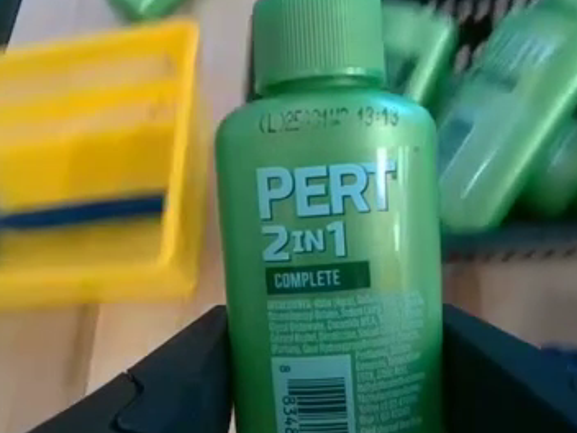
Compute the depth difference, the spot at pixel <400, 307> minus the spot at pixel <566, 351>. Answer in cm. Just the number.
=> -10.2
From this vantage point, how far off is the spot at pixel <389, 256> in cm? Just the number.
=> 7.8
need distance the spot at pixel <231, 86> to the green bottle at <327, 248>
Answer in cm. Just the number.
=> 21.3
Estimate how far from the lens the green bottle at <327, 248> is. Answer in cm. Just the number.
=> 7.7
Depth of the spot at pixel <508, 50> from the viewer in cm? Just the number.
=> 17.6
